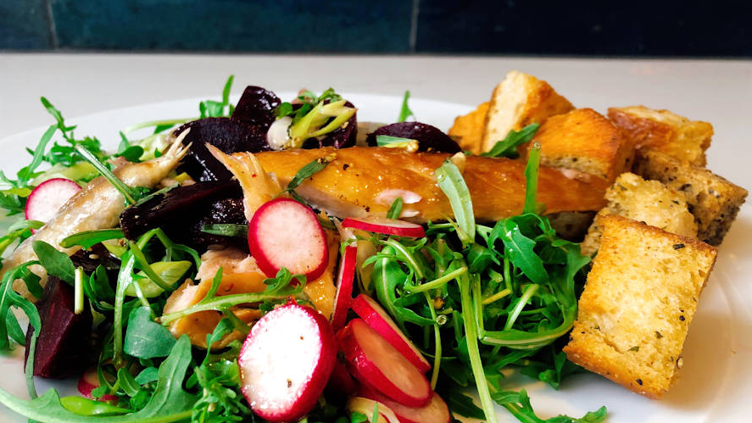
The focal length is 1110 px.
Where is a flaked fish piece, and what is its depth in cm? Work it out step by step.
Pixel: (416, 175)
Edge pixels: (220, 160), (604, 194)
Size in pixels = √((604 − 220)² + (194 − 160)²) = 386 px
Physical size ≈ 11.4 cm
Distance from the camera = focal length × physical size / size in pixels = 1110 × 11.4 / 386 = 32.8 cm
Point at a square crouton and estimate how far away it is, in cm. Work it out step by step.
Pixel: (639, 305)
Edge pixels: (618, 383), (658, 229)
Size in pixels = √((658 − 618)² + (383 − 229)²) = 159 px
Physical size ≈ 4.3 cm
Distance from the camera = focal length × physical size / size in pixels = 1110 × 4.3 / 159 = 30.0 cm
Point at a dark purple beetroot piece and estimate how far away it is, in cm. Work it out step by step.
Pixel: (175, 207)
Edge pixels: (122, 227), (239, 184)
Size in pixels = √((239 − 122)² + (227 − 184)²) = 125 px
Physical size ≈ 3.7 cm
Distance from the camera = focal length × physical size / size in pixels = 1110 × 3.7 / 125 = 32.9 cm
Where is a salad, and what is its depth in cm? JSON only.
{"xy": [273, 301], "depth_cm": 30.1}
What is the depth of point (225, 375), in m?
0.28
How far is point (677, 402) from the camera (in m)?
0.29
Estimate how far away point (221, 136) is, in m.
0.36
